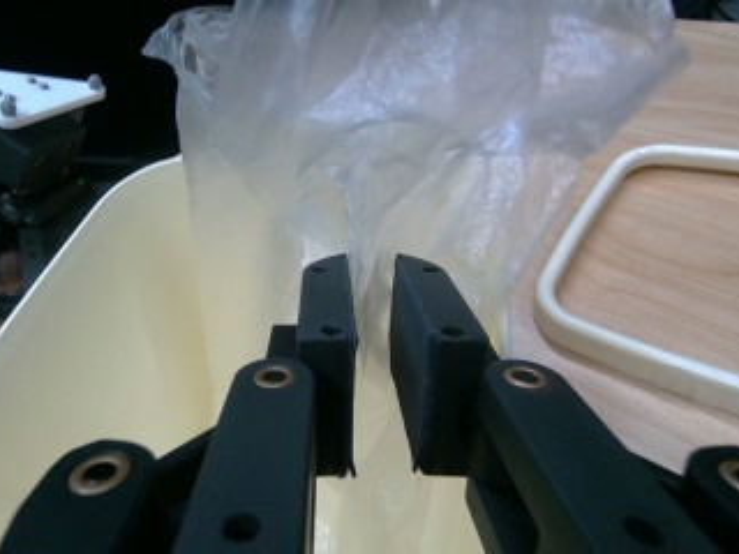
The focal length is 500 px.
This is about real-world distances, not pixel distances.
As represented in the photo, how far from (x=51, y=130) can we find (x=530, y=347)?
264mm

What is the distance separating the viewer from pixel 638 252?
296 mm

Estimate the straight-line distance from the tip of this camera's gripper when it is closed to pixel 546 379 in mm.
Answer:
49

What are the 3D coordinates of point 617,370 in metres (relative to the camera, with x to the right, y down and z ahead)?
(0.118, 0.045, 0.251)

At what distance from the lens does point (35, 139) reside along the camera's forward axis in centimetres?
22.2

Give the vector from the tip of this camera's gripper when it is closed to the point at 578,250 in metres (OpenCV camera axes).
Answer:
(0.124, -0.022, 0.194)

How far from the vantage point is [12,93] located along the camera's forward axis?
214 mm

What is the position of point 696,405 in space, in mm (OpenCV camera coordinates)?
(141, 56, 232)

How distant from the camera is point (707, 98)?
14.79 inches

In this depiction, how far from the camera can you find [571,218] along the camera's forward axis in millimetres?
327

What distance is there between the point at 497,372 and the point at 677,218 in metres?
0.286

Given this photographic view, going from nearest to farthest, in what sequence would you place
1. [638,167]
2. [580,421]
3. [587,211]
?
1. [580,421]
2. [587,211]
3. [638,167]

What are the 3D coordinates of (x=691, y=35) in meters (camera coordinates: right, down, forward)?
(0.263, -0.198, 0.437)

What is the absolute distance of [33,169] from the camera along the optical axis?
22.8 centimetres

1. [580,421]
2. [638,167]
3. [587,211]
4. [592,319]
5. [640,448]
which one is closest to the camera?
[580,421]

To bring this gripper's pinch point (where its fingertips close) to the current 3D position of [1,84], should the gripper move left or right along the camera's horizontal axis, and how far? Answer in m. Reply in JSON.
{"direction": "left", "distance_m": 0.168}

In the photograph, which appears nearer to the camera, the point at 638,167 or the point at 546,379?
the point at 546,379

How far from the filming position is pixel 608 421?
0.235 metres

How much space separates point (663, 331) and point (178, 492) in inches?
10.23

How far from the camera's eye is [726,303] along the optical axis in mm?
262

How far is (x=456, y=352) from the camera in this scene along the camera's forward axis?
76 millimetres

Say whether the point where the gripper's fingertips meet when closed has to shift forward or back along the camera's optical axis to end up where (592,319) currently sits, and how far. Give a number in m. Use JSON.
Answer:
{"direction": "forward", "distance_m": 0.160}

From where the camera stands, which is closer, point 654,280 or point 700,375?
point 700,375

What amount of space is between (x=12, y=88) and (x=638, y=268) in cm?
33.0

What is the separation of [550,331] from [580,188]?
123 mm

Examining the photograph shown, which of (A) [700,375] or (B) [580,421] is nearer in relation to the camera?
(B) [580,421]

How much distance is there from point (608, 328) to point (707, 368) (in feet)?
0.145
